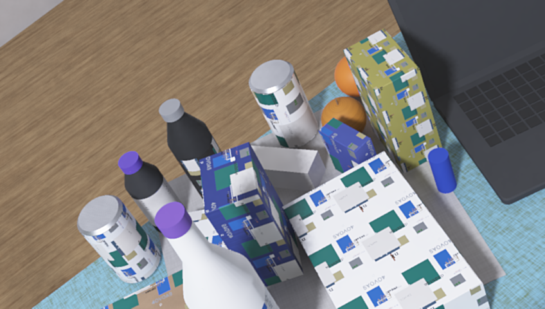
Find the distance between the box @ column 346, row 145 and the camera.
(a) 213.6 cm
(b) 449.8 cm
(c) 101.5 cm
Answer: (c) 101.5 cm
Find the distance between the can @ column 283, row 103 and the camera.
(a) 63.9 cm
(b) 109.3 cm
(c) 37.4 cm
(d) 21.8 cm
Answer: (b) 109.3 cm
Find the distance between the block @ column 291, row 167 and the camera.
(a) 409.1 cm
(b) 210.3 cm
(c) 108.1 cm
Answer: (c) 108.1 cm
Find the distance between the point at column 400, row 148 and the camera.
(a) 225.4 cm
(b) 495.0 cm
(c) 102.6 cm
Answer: (c) 102.6 cm
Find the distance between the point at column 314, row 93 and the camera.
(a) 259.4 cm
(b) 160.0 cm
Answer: (a) 259.4 cm
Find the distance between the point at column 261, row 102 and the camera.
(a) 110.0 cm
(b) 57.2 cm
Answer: (a) 110.0 cm
